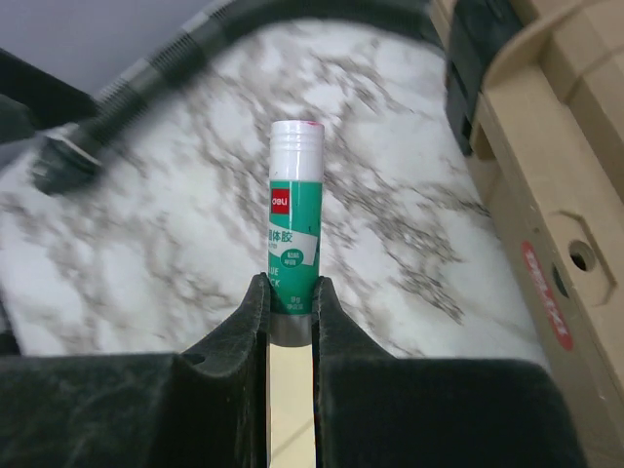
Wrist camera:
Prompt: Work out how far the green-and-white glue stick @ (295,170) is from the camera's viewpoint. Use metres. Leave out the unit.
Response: 0.136

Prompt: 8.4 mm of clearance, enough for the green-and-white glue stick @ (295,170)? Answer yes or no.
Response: No.

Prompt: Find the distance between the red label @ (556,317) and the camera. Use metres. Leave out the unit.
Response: 0.254

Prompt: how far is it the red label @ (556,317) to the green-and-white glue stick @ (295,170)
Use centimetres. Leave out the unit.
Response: 22.0

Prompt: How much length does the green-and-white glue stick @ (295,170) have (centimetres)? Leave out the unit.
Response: 8.0

